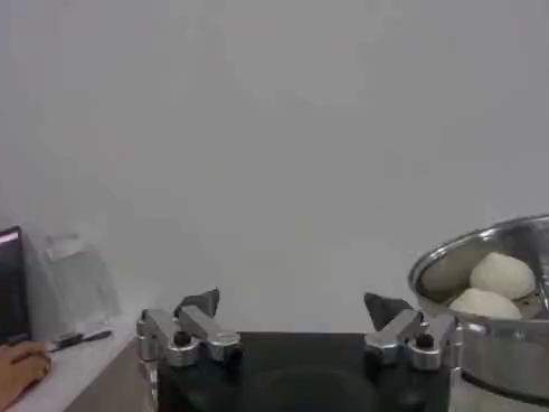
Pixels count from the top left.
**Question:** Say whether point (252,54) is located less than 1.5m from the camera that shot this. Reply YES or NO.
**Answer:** YES.

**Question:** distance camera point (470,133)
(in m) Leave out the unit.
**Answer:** 0.646

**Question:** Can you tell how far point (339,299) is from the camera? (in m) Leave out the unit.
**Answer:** 0.733

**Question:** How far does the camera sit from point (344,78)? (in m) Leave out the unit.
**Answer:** 0.658

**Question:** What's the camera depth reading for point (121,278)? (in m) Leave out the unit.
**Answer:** 0.786

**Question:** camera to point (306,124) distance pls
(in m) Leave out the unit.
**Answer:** 0.682

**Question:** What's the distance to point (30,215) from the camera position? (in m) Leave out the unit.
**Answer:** 0.790

